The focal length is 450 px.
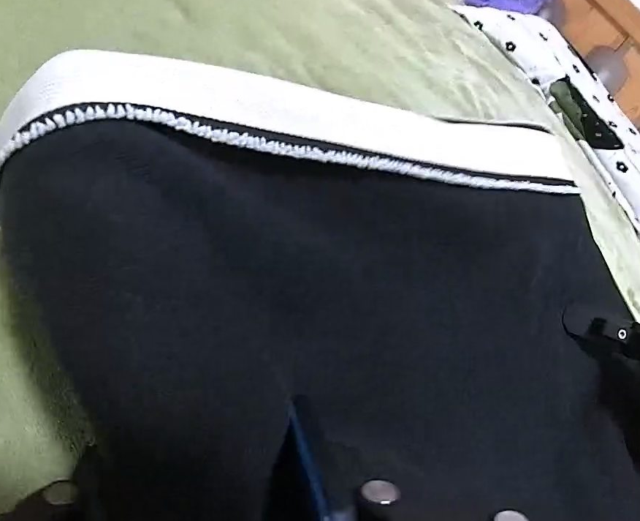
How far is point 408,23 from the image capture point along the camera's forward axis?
0.562 metres

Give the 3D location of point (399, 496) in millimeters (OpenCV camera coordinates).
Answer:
(17, 43, 75)

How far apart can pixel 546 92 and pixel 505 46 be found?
13.8 cm

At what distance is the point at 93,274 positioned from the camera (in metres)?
0.096

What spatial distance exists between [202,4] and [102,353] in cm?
30.7

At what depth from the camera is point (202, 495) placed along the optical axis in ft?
0.288

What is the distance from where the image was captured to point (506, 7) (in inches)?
40.52

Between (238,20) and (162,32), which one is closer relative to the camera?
(162,32)

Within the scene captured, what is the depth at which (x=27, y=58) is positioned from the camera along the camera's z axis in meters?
0.183

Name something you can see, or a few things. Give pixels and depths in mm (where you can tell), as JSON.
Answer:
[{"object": "dotted cloth", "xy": [584, 107], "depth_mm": 810}, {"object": "white band", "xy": [263, 107]}, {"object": "black pants", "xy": [299, 283], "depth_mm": 138}]

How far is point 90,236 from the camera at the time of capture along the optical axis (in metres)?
0.097

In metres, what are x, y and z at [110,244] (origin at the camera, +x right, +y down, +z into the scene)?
(-0.050, -0.004, 0.099)

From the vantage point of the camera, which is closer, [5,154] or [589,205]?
[5,154]

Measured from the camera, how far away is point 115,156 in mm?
104

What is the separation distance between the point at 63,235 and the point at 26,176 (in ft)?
0.065

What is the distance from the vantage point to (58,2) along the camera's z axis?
0.737ft

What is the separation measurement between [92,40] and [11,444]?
0.223m
